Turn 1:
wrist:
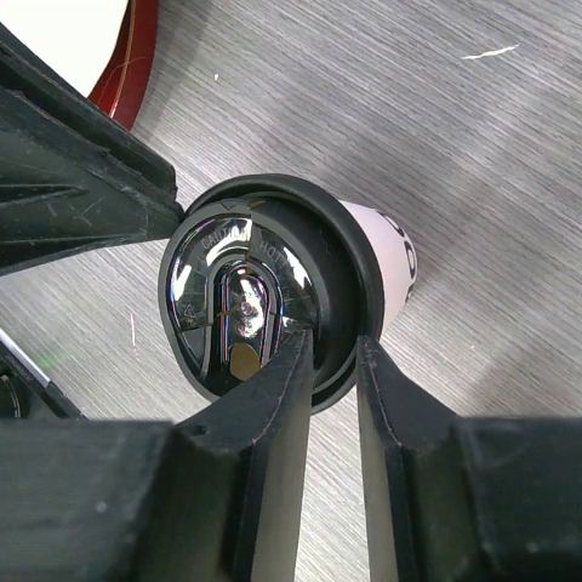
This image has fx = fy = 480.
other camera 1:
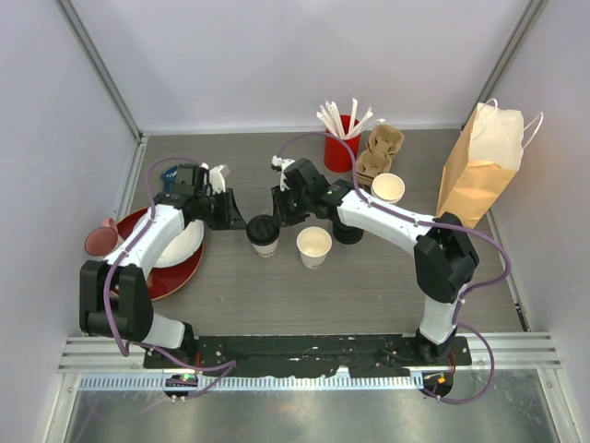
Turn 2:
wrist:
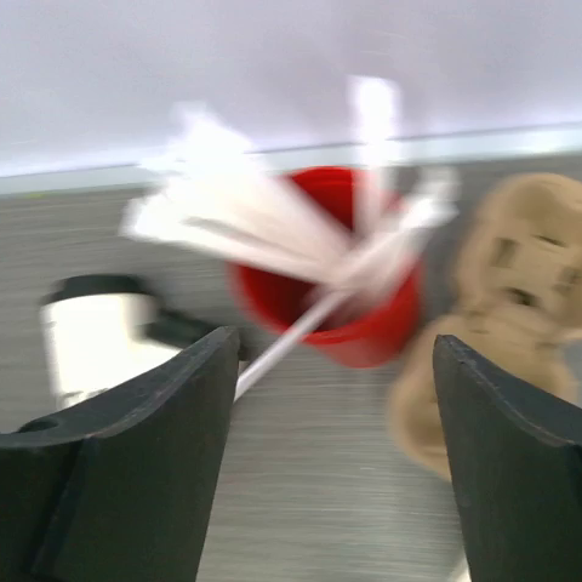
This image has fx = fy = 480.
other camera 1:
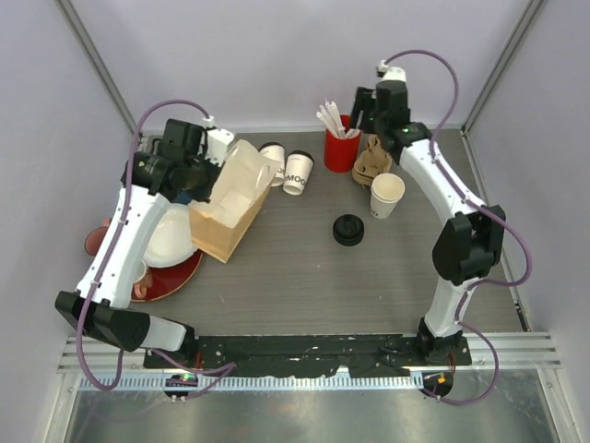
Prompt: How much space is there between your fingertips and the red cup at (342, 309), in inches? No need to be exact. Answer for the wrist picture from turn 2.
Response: It measures 5 in.

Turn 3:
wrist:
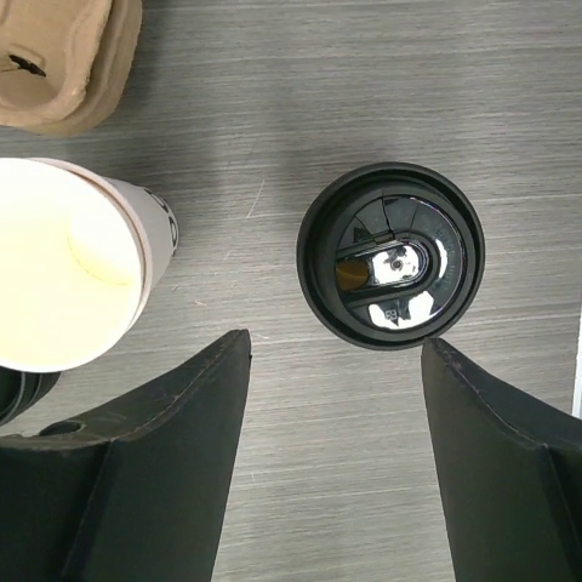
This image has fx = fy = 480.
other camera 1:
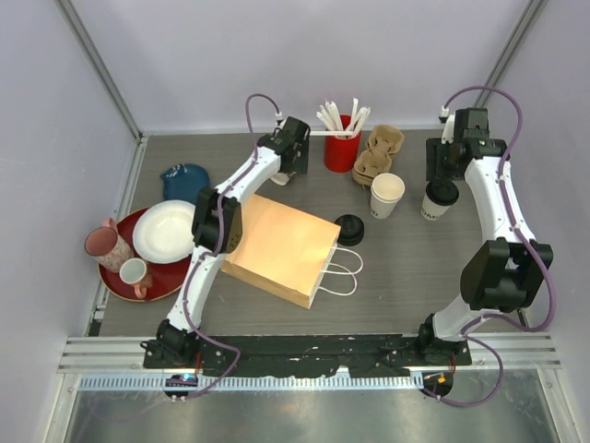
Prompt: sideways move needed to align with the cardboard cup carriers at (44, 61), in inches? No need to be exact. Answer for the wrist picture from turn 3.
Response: Estimate: 6 in left.

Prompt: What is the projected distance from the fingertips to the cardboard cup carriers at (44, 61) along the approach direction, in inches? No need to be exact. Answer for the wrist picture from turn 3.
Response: About 7 in along the axis.

